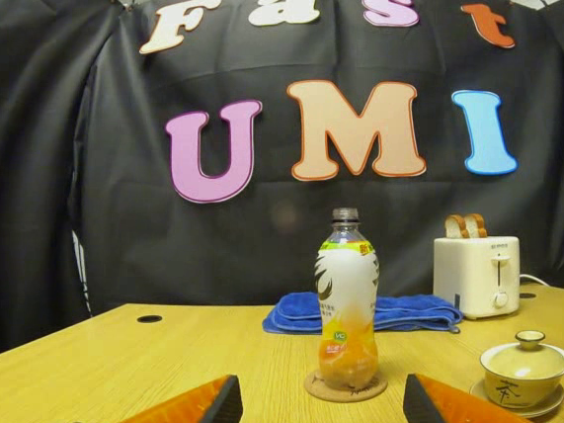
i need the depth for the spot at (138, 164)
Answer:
Approx. 798 millimeters.
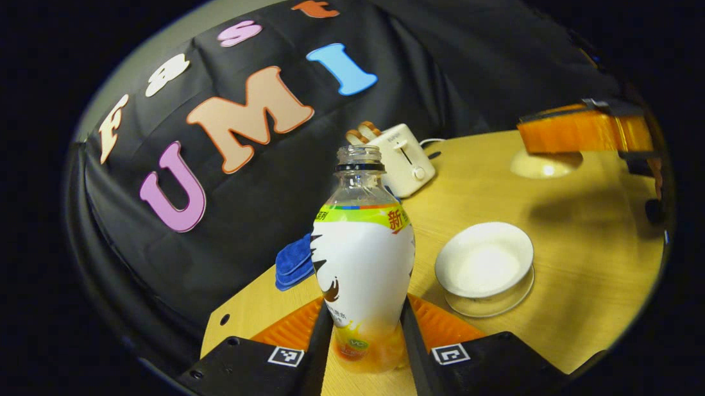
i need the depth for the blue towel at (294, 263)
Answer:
Approx. 433 millimeters.
